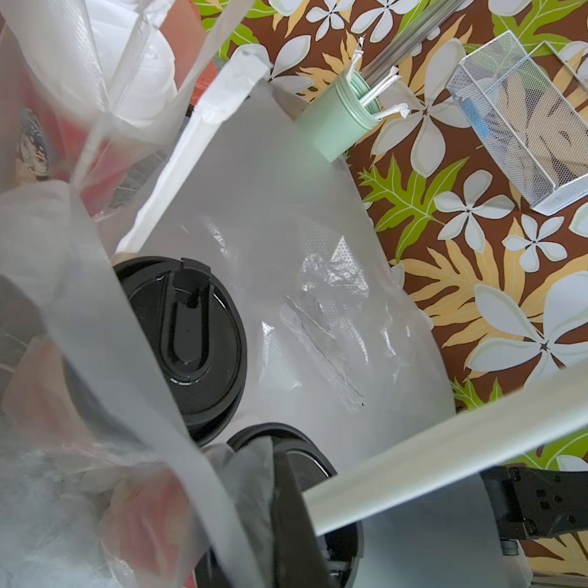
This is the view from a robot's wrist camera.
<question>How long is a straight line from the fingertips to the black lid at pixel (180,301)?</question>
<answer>85 mm.</answer>
